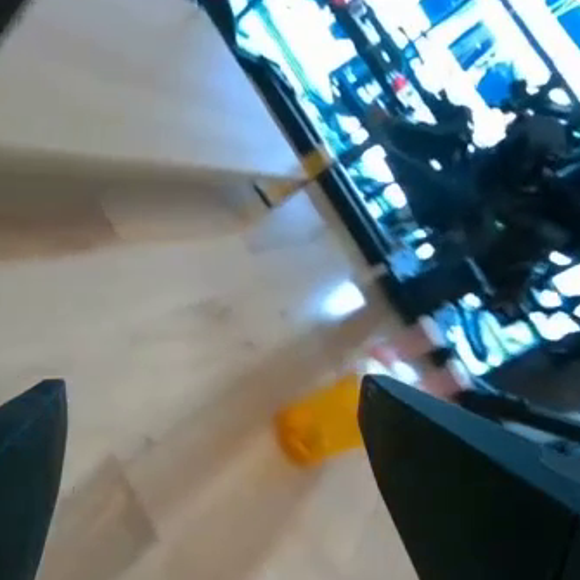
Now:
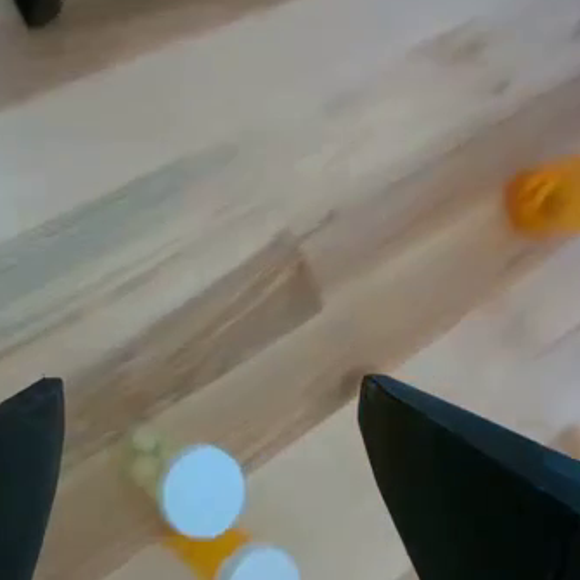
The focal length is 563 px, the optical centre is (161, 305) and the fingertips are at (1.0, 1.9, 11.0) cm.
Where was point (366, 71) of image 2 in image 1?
[155, 318]
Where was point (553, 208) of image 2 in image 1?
[313, 441]
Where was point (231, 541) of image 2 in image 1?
out of view
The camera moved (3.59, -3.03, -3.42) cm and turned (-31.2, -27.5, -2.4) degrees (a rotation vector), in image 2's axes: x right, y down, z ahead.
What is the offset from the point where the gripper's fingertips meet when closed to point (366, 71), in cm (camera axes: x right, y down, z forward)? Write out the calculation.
In image 1: (155, 318)
Lens distortion: small
Corrected for the turn = (155, 318) rotated by (31.2, 27.5, 2.4) degrees = (487, -41)
Shift in x = 487 - 366 = 121 px
Pixels from centre = 487 - 161 = 326 px
Depth = (focal length · move right - pixels from centre · move ahead) / shift = (563 · 3.59 - 326 · (-3.42)) / 121 = (2021.17 - (-1114.92)) / 121 = 3136.09 / 121 = 25.9 cm
Right of the camera = (x - centre x) · depth / focal length = (366 - 161) · 25.9 / 563 = 9.4 cm
Down from the camera = (y - centre y) · depth / focal length = (71 - 305) · 25.9 / 563 = -10.8 cm
From the fingertips = (right, down, depth) - fingertips = (9.4, -10.8, 25.9) - (1.0, 1.9, 11.0) = (8.4, -12.7, 14.9) cm
Between the fingers? no
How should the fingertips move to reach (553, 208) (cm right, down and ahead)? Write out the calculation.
In image 1: (313, 441)
Lens distortion: small
Corrected for the turn = (313, 441) rotated by (31.2, 27.5, 2.4) degrees = (691, 128)
Shift in x = 691 - 553 = 138 px
Pixels from centre = 691 - 161 = 530 px
Depth = (focal length · move right - pixels from centre · move ahead) / shift = (563 · 3.59 - 530 · (-3.42)) / 138 = (2021.17 - (-1812.6)) / 138 = 3833.77 / 138 = 27.8 cm
Right of the camera ≈ 19.6 cm
Down from the camera ≈ -4.8 cm
From the fingertips = (right, down, depth) - fingertips = (19.6, -4.8, 27.8) - (1.0, 1.9, 11.0) = (18.6, -6.7, 16.8) cm
Between the fingers? no
